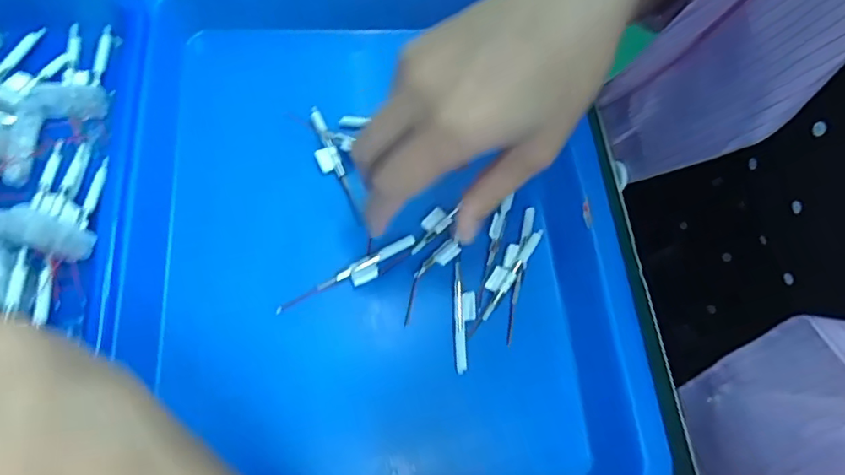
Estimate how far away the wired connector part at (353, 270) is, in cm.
28.4
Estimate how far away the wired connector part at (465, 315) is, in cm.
27.9
